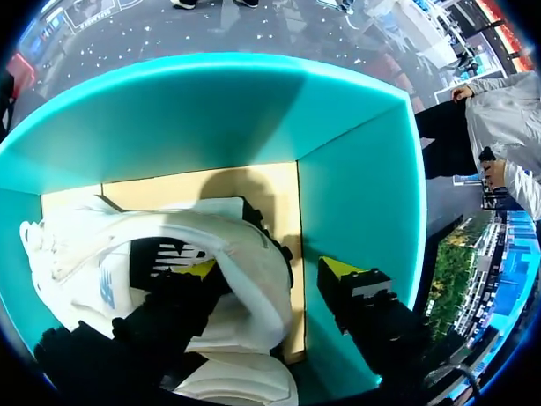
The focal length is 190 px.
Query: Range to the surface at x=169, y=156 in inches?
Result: 4.1 inches.
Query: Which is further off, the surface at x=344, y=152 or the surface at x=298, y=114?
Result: The surface at x=344, y=152.
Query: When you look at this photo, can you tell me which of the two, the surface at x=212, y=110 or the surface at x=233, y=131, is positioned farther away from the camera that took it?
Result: The surface at x=233, y=131.
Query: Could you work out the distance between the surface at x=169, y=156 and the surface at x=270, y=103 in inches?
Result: 3.0 inches.
